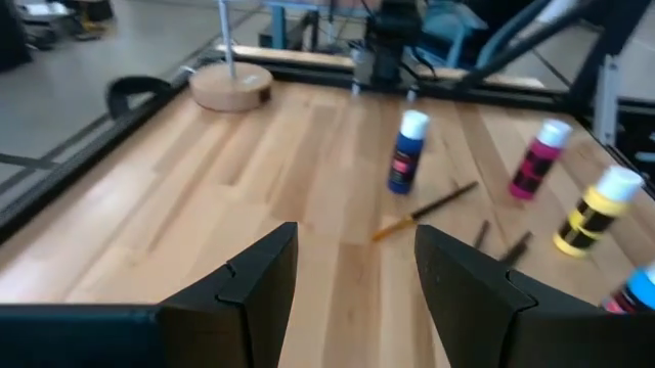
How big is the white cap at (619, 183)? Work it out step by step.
True size ≈ 3.1 cm
Endpoints: (609, 199), (629, 170)
Size in pixels = √((629 − 609)² + (199 − 170)²) = 35 px
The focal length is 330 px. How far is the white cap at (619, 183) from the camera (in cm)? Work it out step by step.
Distance from the camera = focal length × true size / size in pixels = 330 × 3.1 / 35 = 29.2 cm
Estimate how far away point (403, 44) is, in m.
0.597
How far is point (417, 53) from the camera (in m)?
0.632
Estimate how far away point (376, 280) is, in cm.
31.1
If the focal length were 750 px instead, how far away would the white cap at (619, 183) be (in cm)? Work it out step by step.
Distance from the camera = focal length × true size / size in pixels = 750 × 3.1 / 35 = 66.4 cm
